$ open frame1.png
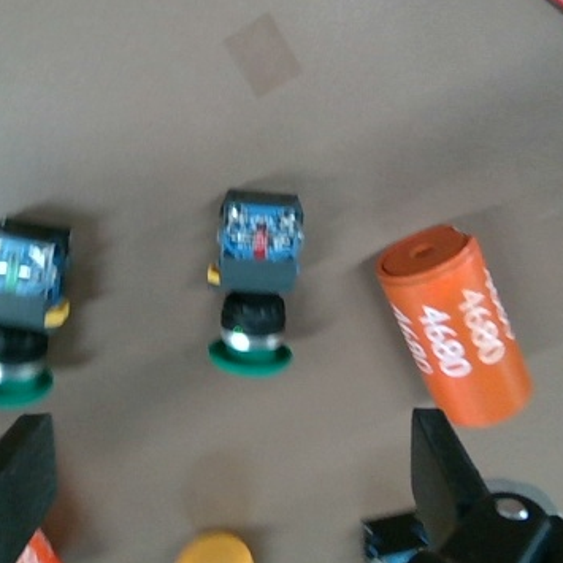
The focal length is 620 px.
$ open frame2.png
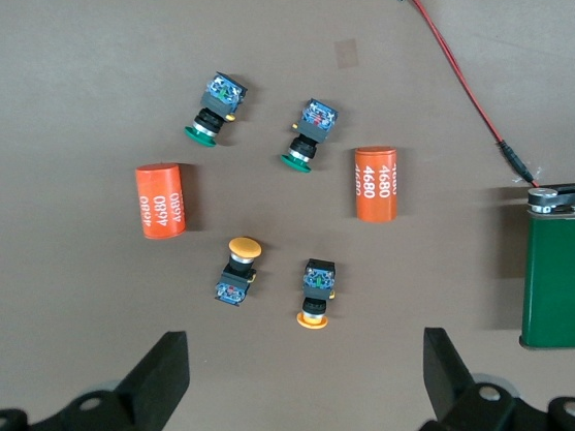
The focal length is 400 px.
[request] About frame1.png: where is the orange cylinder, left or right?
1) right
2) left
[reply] 1
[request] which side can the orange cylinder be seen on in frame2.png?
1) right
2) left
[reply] 2
